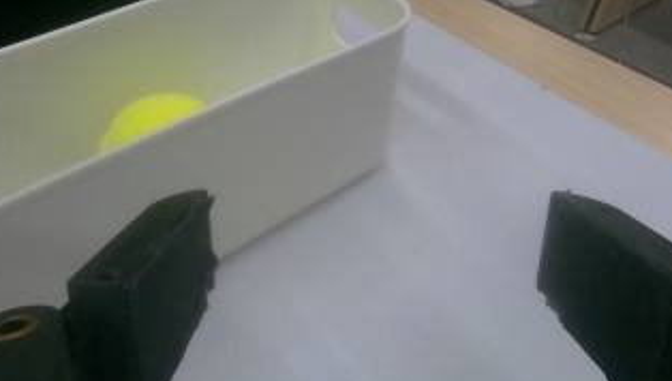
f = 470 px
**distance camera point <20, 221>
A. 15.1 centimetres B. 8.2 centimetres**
A.

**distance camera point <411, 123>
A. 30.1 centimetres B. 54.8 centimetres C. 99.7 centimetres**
A.

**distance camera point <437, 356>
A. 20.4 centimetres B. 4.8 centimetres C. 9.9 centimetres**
A.

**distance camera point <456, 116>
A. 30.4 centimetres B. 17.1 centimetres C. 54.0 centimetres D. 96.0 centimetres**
A.

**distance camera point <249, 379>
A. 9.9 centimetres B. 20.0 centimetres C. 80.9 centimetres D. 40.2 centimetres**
B.

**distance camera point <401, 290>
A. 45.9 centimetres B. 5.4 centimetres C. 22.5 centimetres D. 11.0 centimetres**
C.

